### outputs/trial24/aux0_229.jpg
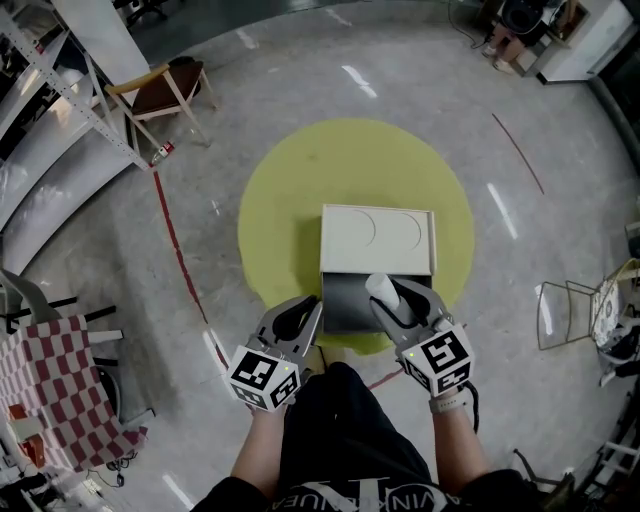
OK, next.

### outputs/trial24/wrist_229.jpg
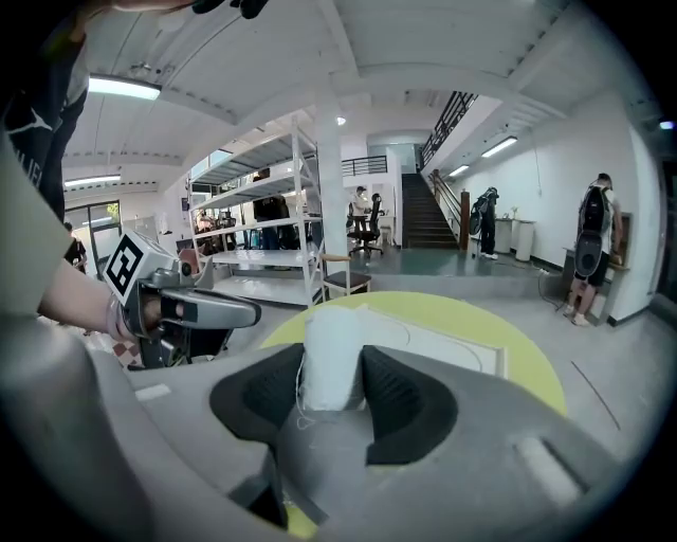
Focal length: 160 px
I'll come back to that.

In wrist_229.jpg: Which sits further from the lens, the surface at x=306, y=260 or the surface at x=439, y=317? surface at x=306, y=260
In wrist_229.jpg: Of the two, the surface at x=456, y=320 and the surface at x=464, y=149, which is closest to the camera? surface at x=456, y=320
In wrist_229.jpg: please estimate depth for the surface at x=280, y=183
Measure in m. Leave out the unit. 1.51
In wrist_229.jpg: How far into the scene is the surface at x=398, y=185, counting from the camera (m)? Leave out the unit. 3.06
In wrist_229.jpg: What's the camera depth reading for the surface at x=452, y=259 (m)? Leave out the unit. 2.39
